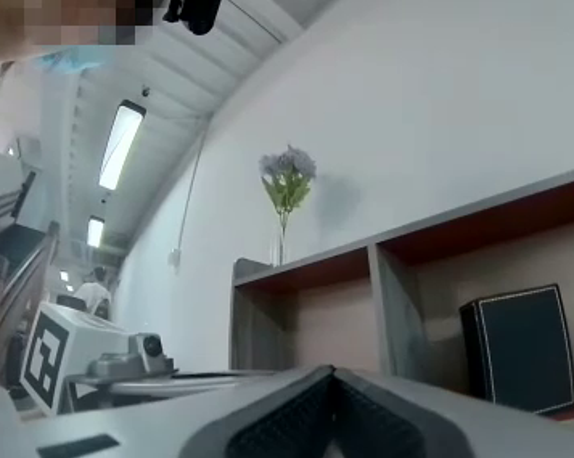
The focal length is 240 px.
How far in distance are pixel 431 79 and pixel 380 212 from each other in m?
0.364

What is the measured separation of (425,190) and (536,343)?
33.7cm

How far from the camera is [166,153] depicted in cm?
235.6

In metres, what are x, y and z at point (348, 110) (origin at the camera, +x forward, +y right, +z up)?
(0.663, 0.165, 0.352)

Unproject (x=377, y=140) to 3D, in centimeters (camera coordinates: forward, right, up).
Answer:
(54.4, 20.8, 21.8)

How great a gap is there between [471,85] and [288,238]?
584mm

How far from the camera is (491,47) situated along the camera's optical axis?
368 millimetres

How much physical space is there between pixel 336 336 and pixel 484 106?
54.4cm

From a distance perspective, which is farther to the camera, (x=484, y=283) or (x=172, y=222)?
(x=172, y=222)

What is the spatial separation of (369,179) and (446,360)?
0.403 m

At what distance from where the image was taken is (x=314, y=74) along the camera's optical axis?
0.904m

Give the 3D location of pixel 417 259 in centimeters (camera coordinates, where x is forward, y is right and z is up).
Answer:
(32.3, 19.2, -4.4)

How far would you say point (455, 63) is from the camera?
0.433 metres

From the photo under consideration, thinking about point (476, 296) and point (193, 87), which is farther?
point (193, 87)

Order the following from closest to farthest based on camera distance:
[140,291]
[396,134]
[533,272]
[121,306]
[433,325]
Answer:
1. [533,272]
2. [433,325]
3. [396,134]
4. [140,291]
5. [121,306]

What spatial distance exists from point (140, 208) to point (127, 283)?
0.991 m

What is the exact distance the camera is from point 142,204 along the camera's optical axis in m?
3.071

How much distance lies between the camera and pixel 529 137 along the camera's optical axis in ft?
0.906

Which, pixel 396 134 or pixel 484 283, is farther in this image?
pixel 396 134

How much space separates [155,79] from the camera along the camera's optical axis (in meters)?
1.671

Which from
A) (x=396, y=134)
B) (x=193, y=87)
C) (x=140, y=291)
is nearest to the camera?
(x=396, y=134)

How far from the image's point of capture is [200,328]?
3.131 ft

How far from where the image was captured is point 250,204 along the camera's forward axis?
2.990 feet
